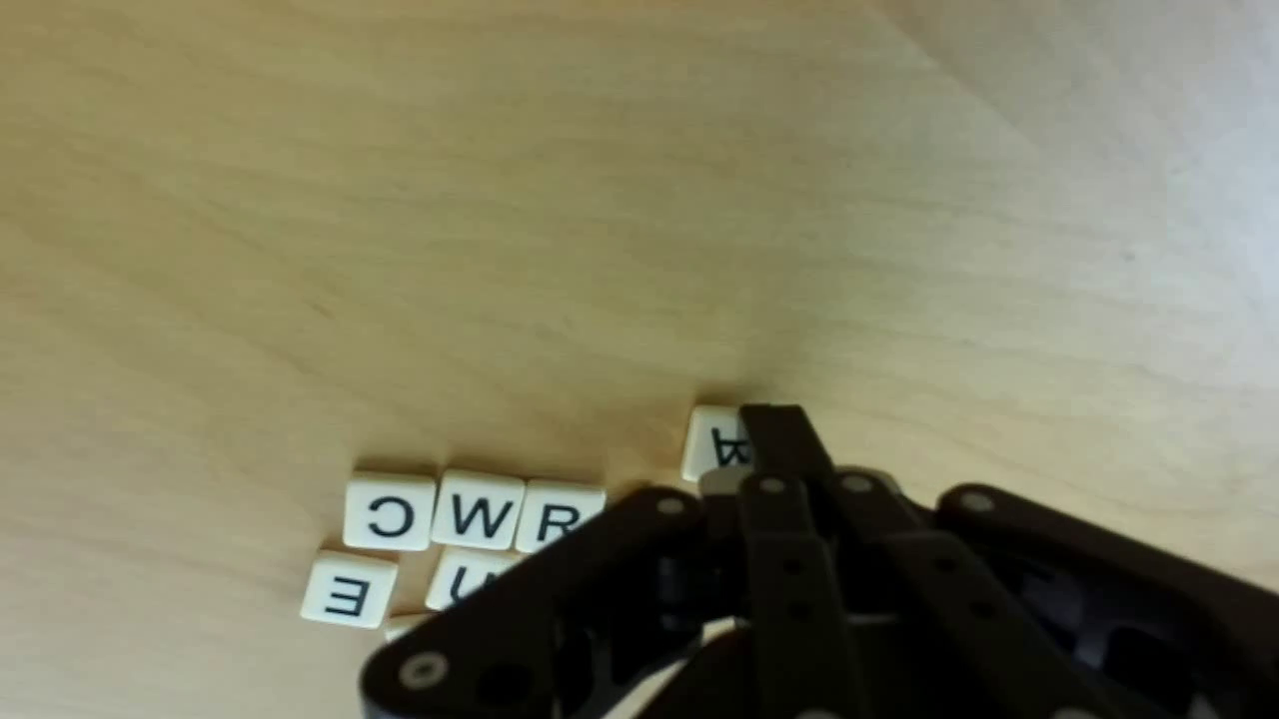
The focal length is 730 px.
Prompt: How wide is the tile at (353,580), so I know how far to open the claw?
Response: 2 centimetres.

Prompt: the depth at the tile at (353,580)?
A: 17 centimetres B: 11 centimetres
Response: A

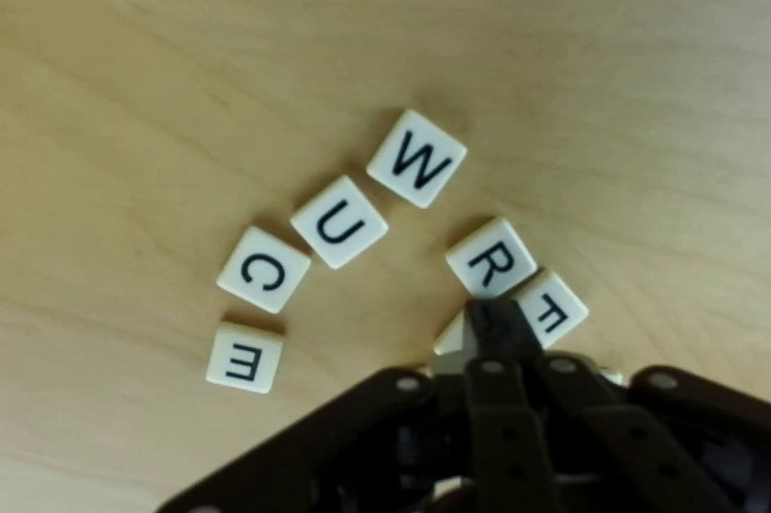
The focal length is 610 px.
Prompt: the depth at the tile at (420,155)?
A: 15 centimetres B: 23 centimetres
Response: A

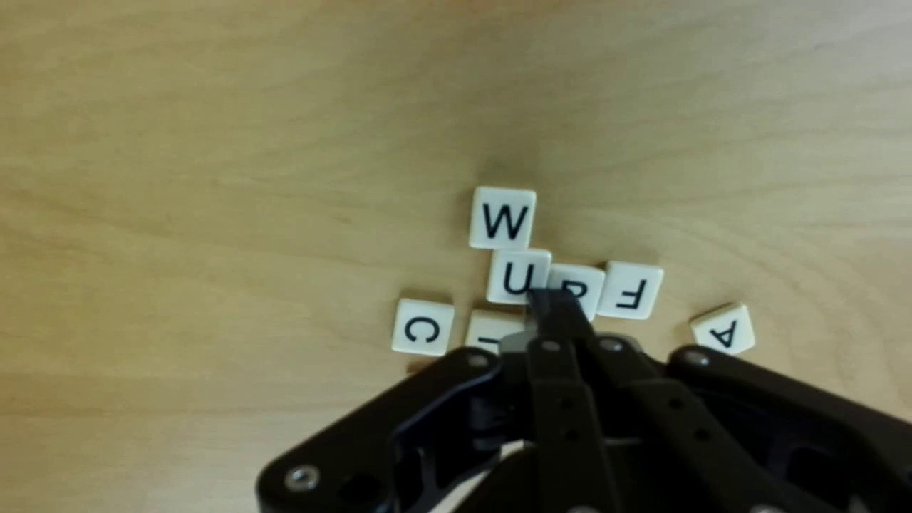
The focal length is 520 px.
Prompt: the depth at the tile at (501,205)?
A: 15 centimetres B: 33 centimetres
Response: A

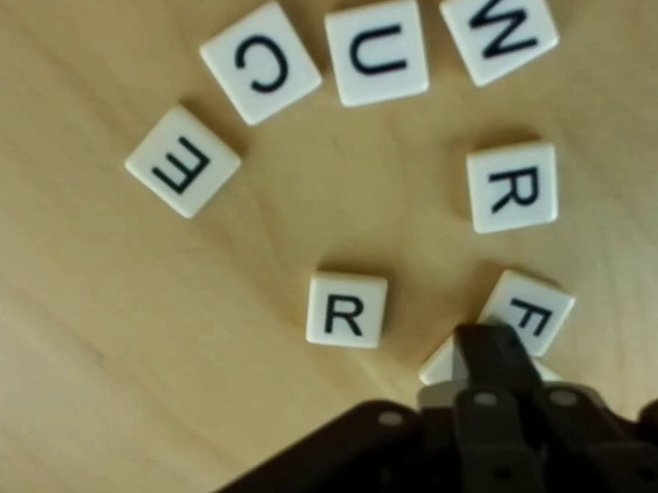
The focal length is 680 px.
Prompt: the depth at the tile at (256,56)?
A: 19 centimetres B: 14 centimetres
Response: B

